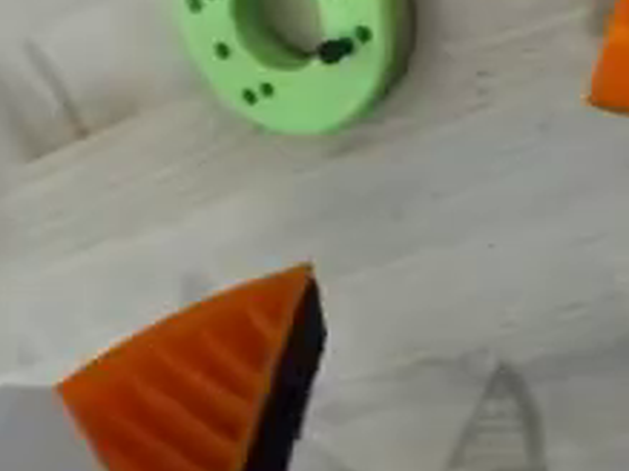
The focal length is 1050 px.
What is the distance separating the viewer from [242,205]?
17.85 inches

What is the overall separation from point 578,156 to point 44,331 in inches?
11.85

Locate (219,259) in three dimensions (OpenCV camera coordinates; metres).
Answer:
(-0.039, 0.011, 0.472)

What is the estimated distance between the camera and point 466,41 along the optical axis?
37.0 cm

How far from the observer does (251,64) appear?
1.307 feet

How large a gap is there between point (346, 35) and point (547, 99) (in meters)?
0.073

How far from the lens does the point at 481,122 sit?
379 millimetres

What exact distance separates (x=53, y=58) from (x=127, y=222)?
0.076 meters

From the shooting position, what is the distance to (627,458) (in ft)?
1.323

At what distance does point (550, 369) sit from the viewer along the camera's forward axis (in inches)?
15.96

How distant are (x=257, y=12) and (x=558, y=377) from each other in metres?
0.180

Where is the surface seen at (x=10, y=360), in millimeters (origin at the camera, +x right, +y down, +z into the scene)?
(-150, 64, 575)

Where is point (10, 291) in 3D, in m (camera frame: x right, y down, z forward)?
(-0.144, 0.028, 0.553)

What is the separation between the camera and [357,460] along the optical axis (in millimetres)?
480

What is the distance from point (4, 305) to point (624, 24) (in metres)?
0.389

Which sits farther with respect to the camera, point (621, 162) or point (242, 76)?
point (242, 76)

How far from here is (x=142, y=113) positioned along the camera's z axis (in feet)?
1.516

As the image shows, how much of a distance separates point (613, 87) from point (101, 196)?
11.44 inches

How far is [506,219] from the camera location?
38.9 centimetres
